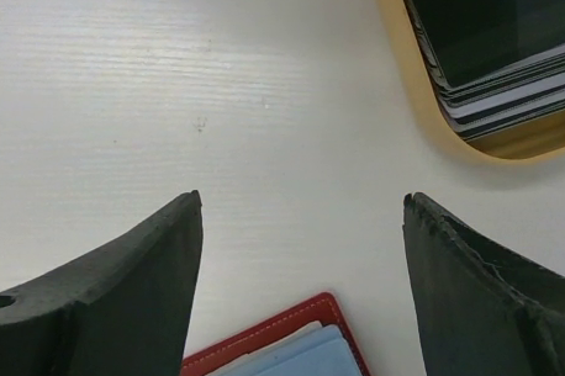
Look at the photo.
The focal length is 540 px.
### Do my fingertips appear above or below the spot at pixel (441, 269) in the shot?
Above.

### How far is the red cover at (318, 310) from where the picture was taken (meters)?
0.260 m.

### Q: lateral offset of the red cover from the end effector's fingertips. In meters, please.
Right: 0.007 m.

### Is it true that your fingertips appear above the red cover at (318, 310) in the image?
Yes.

